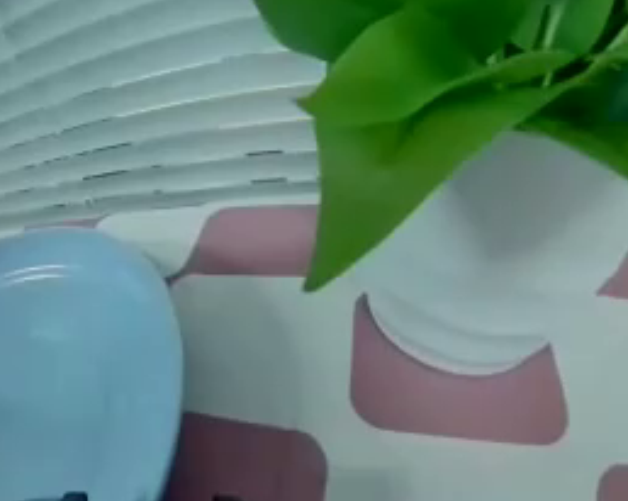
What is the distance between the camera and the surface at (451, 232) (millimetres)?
101 millimetres

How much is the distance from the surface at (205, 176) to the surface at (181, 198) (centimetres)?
2.6 centimetres

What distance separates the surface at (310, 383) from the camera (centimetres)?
14.5 centimetres

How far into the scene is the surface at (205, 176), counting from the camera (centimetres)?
27.8 centimetres

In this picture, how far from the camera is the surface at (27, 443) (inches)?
4.2 inches

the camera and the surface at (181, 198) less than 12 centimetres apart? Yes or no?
no

